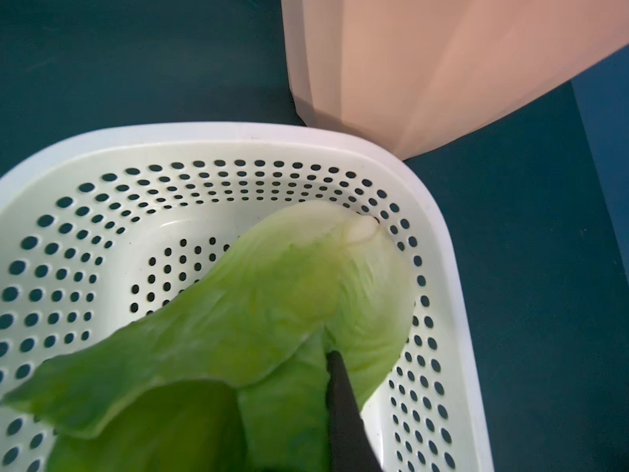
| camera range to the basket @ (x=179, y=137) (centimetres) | 13.6 |
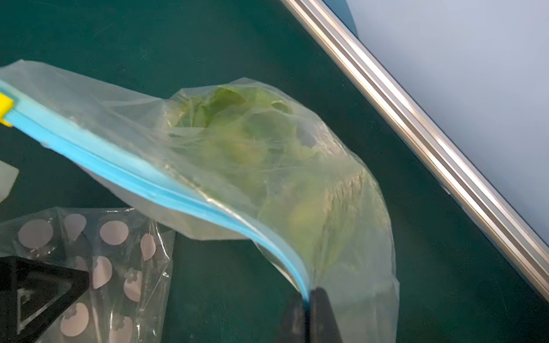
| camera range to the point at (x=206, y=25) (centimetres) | 45.2 |
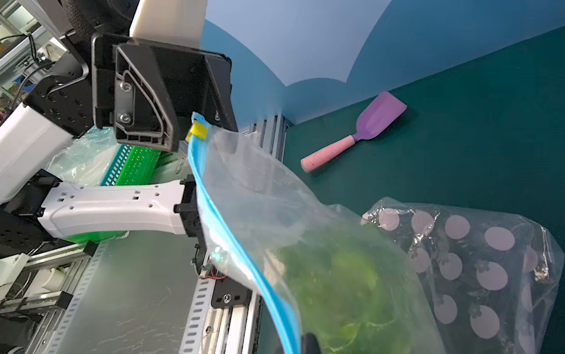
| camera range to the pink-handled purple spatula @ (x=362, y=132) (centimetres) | 57.1 |
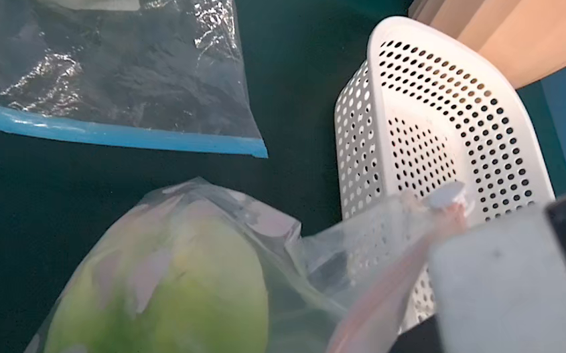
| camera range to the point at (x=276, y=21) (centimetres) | 42.0 |
